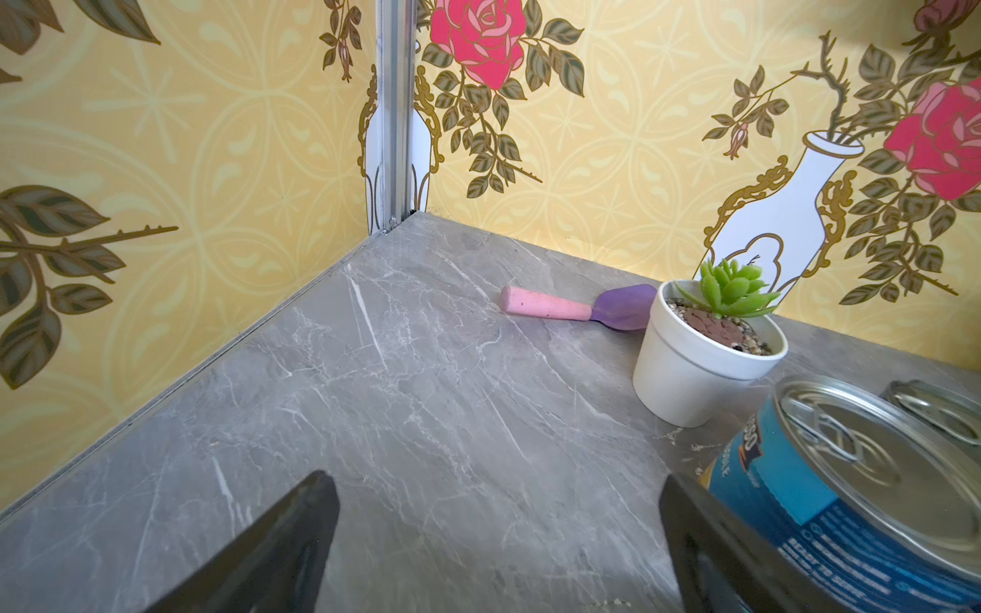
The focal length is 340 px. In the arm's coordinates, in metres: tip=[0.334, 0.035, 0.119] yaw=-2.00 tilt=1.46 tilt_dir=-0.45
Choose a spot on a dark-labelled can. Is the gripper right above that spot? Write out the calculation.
Dark-labelled can: pixel (860, 492)
Where the gripper would land: below the image
Error right in the image: about 0.145 m
Error up in the image: about 0.019 m
Image right, in the arm's axes = (cos(yaw), sin(yaw)) = (cos(-2.00), sin(-2.00)) = (-0.416, -0.909)
Image up, in the arm's axes = (-sin(yaw), cos(yaw)) = (0.909, -0.416)
Move = error right * image right + error up * image up = 0.145 * (-0.416, -0.909) + 0.019 * (0.909, -0.416) = (-0.043, -0.140) m
Goal = tip + move = (0.334, 0.035) + (-0.043, -0.140) = (0.291, -0.105) m
Length of the move = sqrt((-0.043)^2 + (-0.140)^2) = 0.146 m
Lined up (within 0.02 m)? 0.146 >= 0.02, so no
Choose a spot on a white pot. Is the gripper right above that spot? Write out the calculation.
White pot: pixel (690, 373)
Where the gripper would land: below the image
Error right in the image: about 0.157 m
Error up in the image: about 0.129 m
Image right, in the arm's axes = (cos(yaw), sin(yaw)) = (cos(-2.00), sin(-2.00)) = (-0.416, -0.909)
Image up, in the arm's axes = (-sin(yaw), cos(yaw)) = (0.909, -0.416)
Move = error right * image right + error up * image up = 0.157 * (-0.416, -0.909) + 0.129 * (0.909, -0.416) = (0.052, -0.196) m
Goal = tip + move = (0.334, 0.035) + (0.052, -0.196) = (0.386, -0.161) m
Length of the move = sqrt(0.052^2 + (-0.196)^2) = 0.203 m
Lined up (within 0.02 m)? 0.203 >= 0.02, so no
